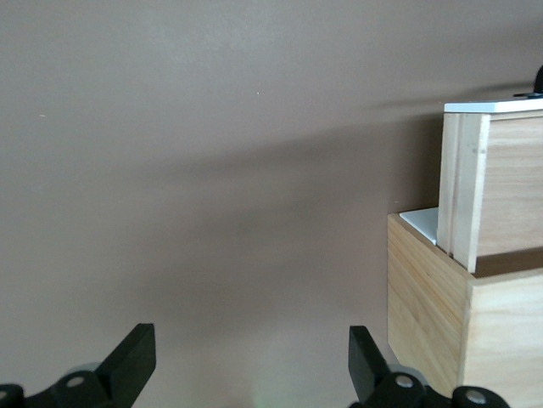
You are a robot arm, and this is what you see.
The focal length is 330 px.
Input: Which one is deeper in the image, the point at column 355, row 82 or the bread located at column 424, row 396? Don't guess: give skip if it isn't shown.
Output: skip
Input: Of the point at column 93, row 110 and the point at column 405, row 393, which one is farther from the camera?
Output: the point at column 93, row 110
Input: Measure how far the point at column 21, row 74 and the point at column 446, row 248 are from each other. Answer in cm.
Output: approximately 56.8 centimetres
Input: How much distance separates the camera from the box located at column 440, row 314? Answer in cm. Don't guess: give skip if it isn't shown.
Output: approximately 39.5 centimetres
